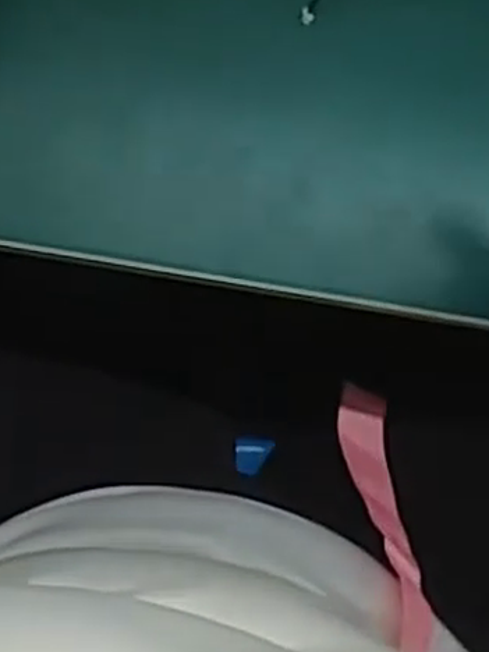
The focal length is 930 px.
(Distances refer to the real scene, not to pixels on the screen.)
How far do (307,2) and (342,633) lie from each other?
10.13 inches

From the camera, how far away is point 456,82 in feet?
1.309

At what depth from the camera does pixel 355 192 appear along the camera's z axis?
39.7 cm

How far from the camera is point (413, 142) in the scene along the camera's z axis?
1.307ft

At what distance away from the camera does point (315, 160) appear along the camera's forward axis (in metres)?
0.395

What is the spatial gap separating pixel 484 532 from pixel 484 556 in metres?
0.012

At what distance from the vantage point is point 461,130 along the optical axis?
15.71 inches

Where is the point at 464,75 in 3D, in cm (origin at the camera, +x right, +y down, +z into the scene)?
(9.6, -10.9, 39.9)

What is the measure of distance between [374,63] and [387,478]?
241mm

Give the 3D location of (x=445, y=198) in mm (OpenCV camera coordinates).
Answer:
(87, -56, 400)

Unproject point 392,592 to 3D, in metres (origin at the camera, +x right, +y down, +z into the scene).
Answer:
(0.067, 0.120, 0.429)

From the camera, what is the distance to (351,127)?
0.396m

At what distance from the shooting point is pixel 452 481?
52.1cm

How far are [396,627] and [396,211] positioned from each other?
182mm

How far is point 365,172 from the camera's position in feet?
1.304

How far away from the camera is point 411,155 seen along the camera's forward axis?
39.8 cm

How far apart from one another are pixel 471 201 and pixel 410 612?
18.6cm
